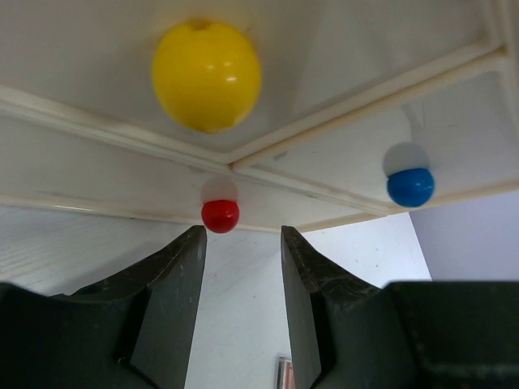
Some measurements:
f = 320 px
1. If the camera may only move in a straight line, which of the yellow knob at (x=207, y=75) or the small red knob at (x=220, y=215) is the shorter trip to bump?
The yellow knob.
2. Which way should a wrist camera swing, left or right, to re-center its view from the blue knob at (x=409, y=186) to the yellow knob at (x=207, y=75)?
Left.
3. Does the yellow knob at (x=207, y=75) fail to be farther from the camera than the small red knob at (x=220, y=215)?
Yes.
4. To shift the view from the blue knob at (x=409, y=186) toward the small red knob at (x=220, y=215), should the camera pan left or right?
Left.
5. Turn the image a quarter turn anticlockwise: which of the yellow knob at (x=207, y=75) or the blue knob at (x=409, y=186) is then nearer the left-hand edge?
The yellow knob.
